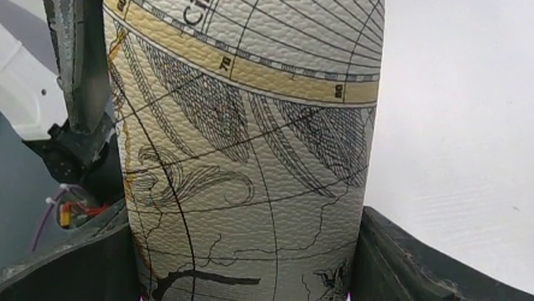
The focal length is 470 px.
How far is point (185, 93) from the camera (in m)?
0.09
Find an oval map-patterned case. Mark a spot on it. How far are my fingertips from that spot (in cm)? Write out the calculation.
Where the fingertips would meet: at (247, 213), depth ≈ 14.9 cm
Oval map-patterned case: at (243, 1), depth ≈ 8.9 cm
Ahead = object depth - fingertip depth = 8.9 - 14.9 = -6.0 cm
Right of the fingertips ≈ 0.0 cm
Down from the fingertips ≈ -4.7 cm
Distance = √(ahead² + right² + down²) = √((-6.0)² + 0.0² + (-4.7)²) = 7.6 cm
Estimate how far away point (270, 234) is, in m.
0.11
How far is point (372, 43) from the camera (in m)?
0.10
